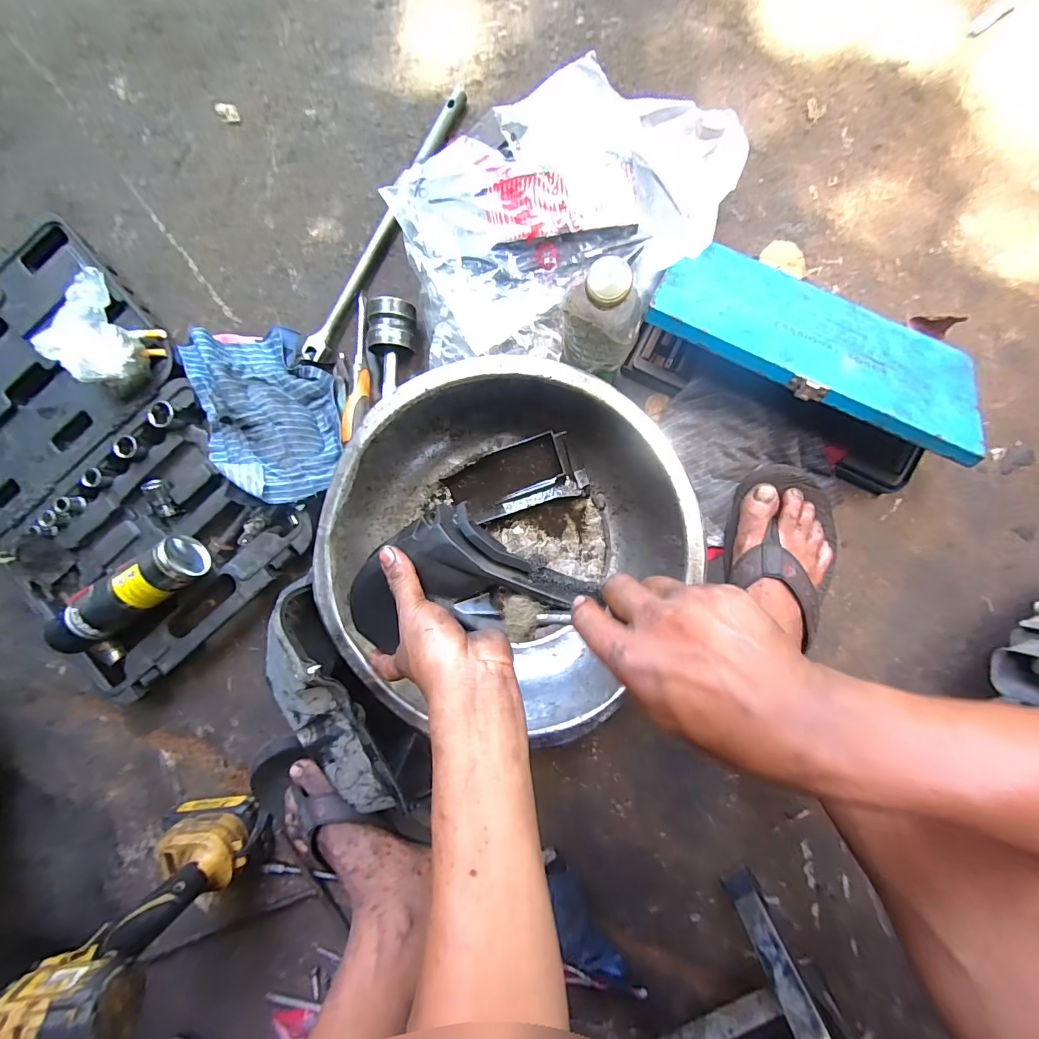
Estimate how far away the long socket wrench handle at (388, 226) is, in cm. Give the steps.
Edge pixels: (458, 90), (311, 365)
True size ~ 35.4 cm
Size in pixels = sqrt((458 - 311)**2 + (365 - 90)**2) = 312 px
Focal length ~ 440 px
Distance = focal length * true size / size in pixels = 440 * 35.4 / 312 = 49.9 cm
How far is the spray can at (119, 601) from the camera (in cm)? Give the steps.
Edge pixels: (47, 644), (203, 545)
True size ~ 19.9 cm
Size in pixels = sqrt((203 - 47)**2 + (644 - 545)**2) = 185 px
Distance = focal length * true size / size in pixels = 440 * 19.9 / 185 = 47.3 cm
